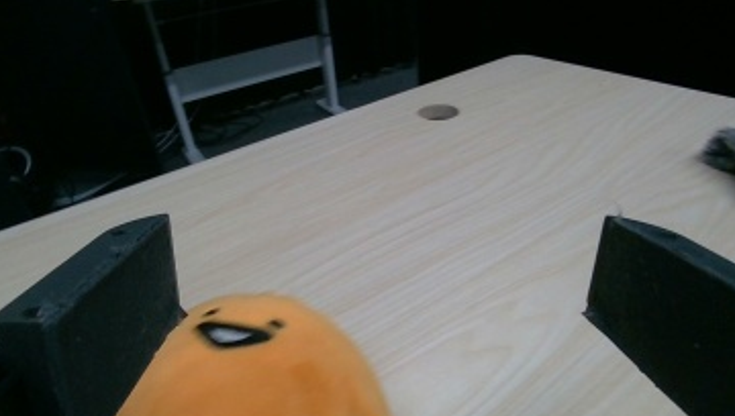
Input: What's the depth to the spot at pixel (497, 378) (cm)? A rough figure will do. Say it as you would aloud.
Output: twenty-four centimetres
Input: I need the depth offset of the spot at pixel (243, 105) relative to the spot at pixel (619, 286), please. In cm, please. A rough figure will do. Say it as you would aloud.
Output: two hundred twenty-five centimetres
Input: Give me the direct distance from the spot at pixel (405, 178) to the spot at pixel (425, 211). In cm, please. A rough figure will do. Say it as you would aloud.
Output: six centimetres
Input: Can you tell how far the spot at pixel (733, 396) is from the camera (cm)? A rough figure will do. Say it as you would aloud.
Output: seven centimetres
